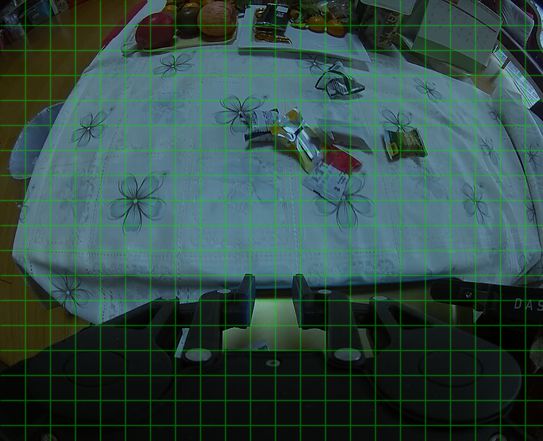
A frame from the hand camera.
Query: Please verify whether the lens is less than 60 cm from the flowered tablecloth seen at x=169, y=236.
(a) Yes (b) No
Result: (a) Yes
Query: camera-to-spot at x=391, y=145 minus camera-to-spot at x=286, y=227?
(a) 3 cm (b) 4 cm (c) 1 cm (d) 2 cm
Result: (b) 4 cm
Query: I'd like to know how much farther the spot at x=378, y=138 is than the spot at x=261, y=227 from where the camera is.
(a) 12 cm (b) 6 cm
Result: (b) 6 cm
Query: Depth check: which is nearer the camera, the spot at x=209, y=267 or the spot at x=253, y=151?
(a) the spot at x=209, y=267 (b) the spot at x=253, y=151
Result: (a) the spot at x=209, y=267
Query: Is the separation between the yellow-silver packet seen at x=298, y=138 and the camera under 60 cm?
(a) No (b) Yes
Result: (b) Yes
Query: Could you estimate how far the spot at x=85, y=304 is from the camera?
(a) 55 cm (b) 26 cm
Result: (b) 26 cm
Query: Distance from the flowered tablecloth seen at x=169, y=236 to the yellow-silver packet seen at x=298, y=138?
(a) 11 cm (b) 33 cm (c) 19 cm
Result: (c) 19 cm
